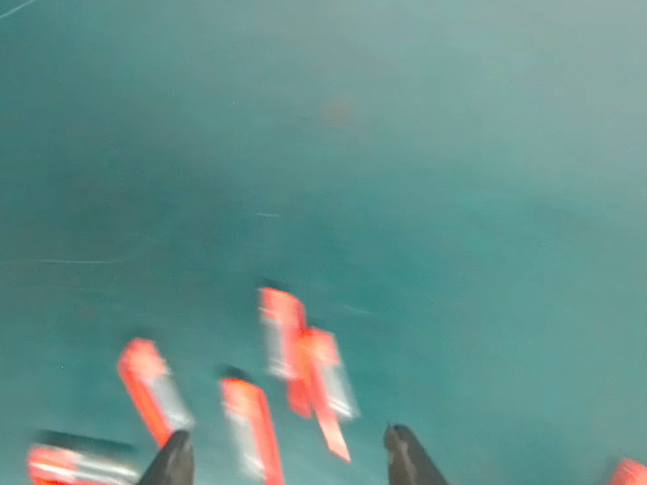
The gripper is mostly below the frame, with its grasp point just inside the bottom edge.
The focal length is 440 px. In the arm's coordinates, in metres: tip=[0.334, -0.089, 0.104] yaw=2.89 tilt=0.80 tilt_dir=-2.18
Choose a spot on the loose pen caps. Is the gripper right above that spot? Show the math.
Loose pen caps: at (254, 436)
Spot straight below the gripper: (212, 401)
Gap right in the image ≈ 0.019 m
Gap up in the image ≈ -0.013 m
Image right, in the arm's axes = (cos(yaw), sin(yaw)) = (cos(2.89), sin(2.89)) = (-0.969, 0.249)
Image up, in the arm's axes = (-sin(yaw), cos(yaw)) = (-0.249, -0.969)
Move = gap right · image right + gap up · image up = 0.019 · (-0.969, 0.249) + (-0.013) · (-0.249, -0.969) = (-0.015, 0.017) m
New position = tip + move = (0.334, -0.089) + (-0.015, 0.017) = (0.319, -0.072) m
Distance to move = √((-0.015)² + 0.017²) = 0.023 m
Lined up (within 0.02 m)? 0.023 ≥ 0.02, so no
